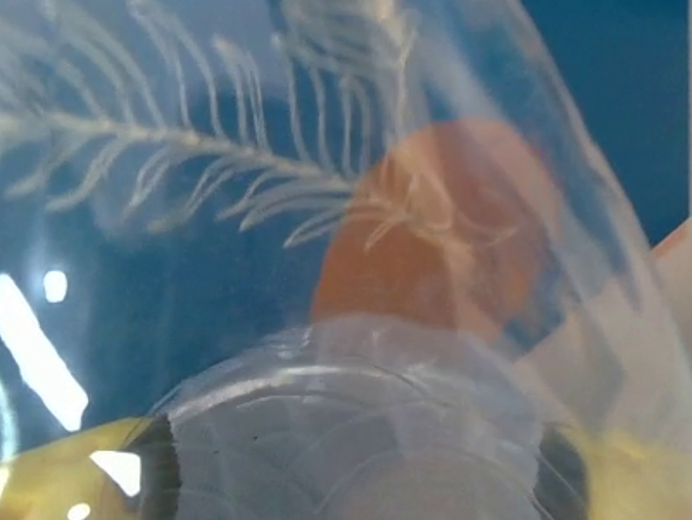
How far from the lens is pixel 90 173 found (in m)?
0.202

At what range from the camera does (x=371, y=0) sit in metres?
0.250

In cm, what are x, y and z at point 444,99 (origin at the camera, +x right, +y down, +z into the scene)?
(4.1, -6.7, 27.7)

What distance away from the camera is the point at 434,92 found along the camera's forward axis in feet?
0.895

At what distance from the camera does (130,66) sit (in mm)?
206

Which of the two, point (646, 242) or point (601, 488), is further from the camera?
point (646, 242)

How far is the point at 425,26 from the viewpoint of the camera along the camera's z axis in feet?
0.869

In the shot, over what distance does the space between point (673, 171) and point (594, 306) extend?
10.6 centimetres

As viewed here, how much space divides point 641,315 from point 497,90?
0.708 feet

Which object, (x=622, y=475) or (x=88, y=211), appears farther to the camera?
(x=88, y=211)

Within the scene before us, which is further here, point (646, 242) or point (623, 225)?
point (646, 242)

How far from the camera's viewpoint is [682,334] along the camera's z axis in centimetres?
53.0

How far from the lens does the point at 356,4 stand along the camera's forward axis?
0.246 m

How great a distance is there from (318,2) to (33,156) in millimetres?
110

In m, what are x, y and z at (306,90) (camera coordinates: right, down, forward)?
(-0.014, -0.059, 0.231)

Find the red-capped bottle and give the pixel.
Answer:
(261,220)

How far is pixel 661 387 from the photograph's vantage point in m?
0.458

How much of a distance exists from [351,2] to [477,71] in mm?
70
